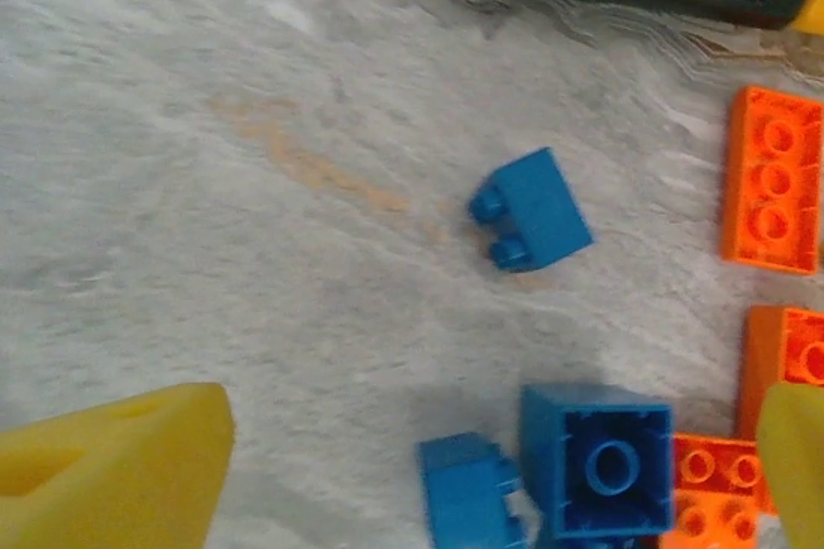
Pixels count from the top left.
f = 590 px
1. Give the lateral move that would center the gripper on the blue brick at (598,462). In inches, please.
Right: 1.1 in.
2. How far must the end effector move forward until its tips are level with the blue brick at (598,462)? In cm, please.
Roughly 4.3 cm.
